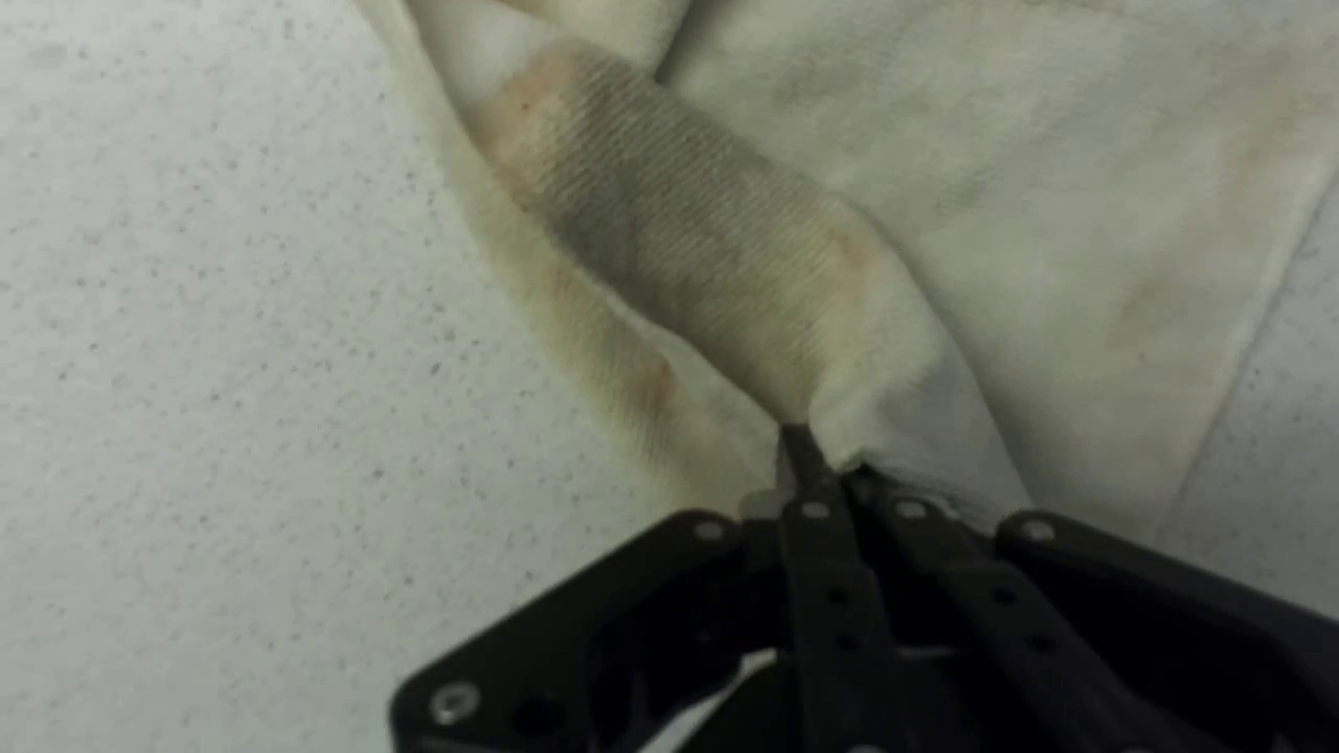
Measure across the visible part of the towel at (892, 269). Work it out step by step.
Physical size: about 19.7 cm
Opposite edges: (493, 269), (1283, 269)
Size in pixels = 1283 - 493 = 790 px
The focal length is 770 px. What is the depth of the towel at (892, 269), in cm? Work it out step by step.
Depth = focal length * physical size / size in pixels = 770 * 19.7 / 790 = 19.2 cm
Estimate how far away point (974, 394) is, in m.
0.178
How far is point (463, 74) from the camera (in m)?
0.178
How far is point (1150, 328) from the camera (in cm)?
19.5
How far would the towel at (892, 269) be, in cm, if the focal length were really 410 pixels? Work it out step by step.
Depth = focal length * physical size / size in pixels = 410 * 19.7 / 790 = 10.2 cm
